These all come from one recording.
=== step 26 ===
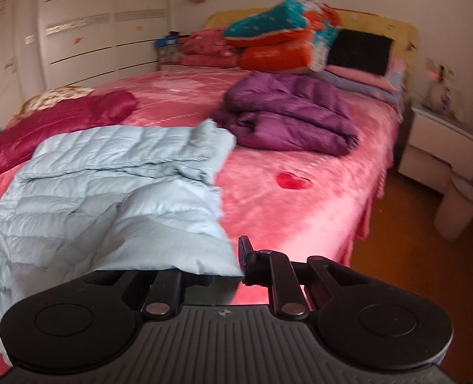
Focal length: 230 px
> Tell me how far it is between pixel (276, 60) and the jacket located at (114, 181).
46.1 in
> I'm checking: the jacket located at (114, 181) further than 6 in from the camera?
Yes
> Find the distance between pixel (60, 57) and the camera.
58.7 in
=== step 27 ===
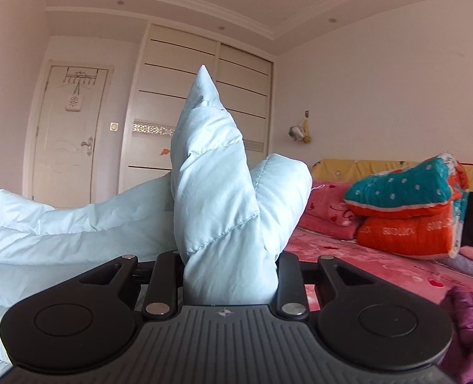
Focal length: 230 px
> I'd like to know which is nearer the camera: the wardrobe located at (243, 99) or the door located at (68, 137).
The door
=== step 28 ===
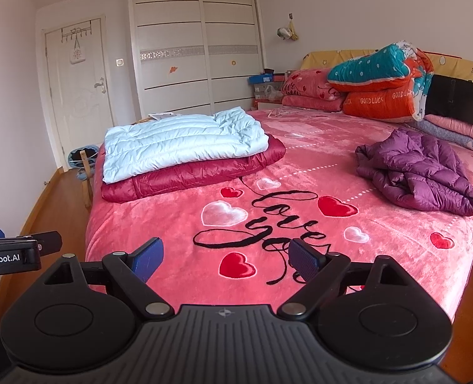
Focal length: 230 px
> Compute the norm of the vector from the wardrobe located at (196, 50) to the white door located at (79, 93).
56.0 in
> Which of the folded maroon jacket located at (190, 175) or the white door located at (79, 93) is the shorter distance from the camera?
The folded maroon jacket
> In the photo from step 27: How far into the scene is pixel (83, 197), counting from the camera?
78.1 in
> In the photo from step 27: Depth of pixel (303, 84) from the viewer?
87.9 in
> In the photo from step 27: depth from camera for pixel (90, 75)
74.6 in
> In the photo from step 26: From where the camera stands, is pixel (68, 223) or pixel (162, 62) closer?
Pixel (68, 223)
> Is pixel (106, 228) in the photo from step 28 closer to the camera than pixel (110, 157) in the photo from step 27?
Yes
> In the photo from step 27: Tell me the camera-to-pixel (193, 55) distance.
85.7 in
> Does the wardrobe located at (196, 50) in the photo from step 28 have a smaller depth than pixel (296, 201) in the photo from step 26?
No
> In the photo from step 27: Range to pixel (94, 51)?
73.7 in
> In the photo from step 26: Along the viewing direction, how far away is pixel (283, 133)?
18.6 in
